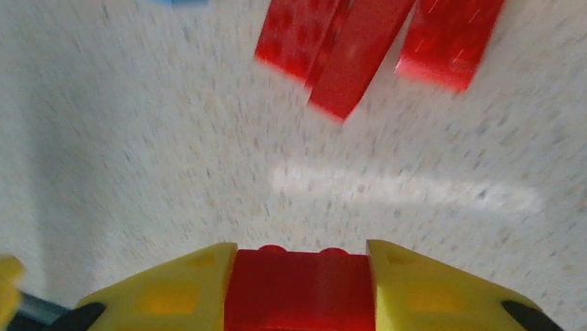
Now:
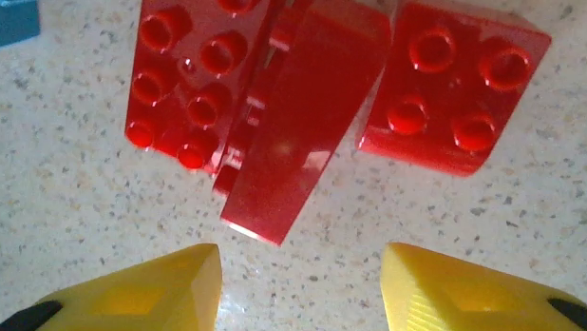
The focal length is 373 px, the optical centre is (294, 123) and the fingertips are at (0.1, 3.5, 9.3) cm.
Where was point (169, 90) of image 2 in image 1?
[286, 27]
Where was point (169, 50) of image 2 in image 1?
[291, 2]
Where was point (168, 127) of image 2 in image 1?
[282, 51]
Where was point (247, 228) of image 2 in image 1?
[323, 107]
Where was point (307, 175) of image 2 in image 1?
[363, 70]
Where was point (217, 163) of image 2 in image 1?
[308, 71]
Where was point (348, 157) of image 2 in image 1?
[391, 85]
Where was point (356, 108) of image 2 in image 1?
[394, 28]
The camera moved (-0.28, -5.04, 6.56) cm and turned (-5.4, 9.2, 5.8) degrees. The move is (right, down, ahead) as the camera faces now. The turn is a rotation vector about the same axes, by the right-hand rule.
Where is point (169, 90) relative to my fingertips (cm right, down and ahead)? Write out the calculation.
Match in image 1: (286, 27)
Lens distortion: small
Without the rotation = (286, 27) rotated by (5.4, -9.2, -5.8) degrees = (212, -9)
Disparity in y = -9 - 90 = -99 px
Pixels from centre = -9 - 123 = -132 px
Depth = (focal length × move down - pixels from centre × move ahead) / disparity = (373 × (-5.04) - (-132) × 6.56) / (-99) = (-1879.92 - (-865.92)) / (-99) = -1014 / (-99) = 10.2 cm
Right of the camera = (x - centre x) × depth / focal length = (169 - 294) × 10.2 / 373 = -3.4 cm
Down from the camera = (y - centre y) × depth / focal length = (90 - 123) × 10.2 / 373 = -0.9 cm
From the fingertips = (right, down, depth) - fingertips = (-3.4, -0.9, 10.2) - (0.1, 3.5, 9.3) = (-3.5, -4.4, 0.9) cm
Between the fingers? no
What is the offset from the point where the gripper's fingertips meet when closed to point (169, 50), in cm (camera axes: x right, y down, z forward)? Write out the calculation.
Match in image 1: (291, 2)
Lens distortion: small
Without the rotation = (291, 2) rotated by (5.4, -9.2, -5.8) degrees = (214, -37)
Disparity in y = -37 - 50 = -87 px
Pixels from centre = -37 - 123 = -160 px
Depth = (focal length × move down - pixels from centre × move ahead) / disparity = (373 × (-5.04) - (-160) × 6.56) / (-87) = (-1879.92 - (-1049.6)) / (-87) = -830.32 / (-87) = 9.5 cm
Right of the camera = (x - centre x) × depth / focal length = (169 - 294) × 9.5 / 373 = -3.2 cm
Down from the camera = (y - centre y) × depth / focal length = (50 - 123) × 9.5 / 373 = -1.9 cm
From the fingertips = (right, down, depth) - fingertips = (-3.2, -1.9, 9.5) - (0.1, 3.5, 9.3) = (-3.3, -5.4, 0.2) cm
Between the fingers? no
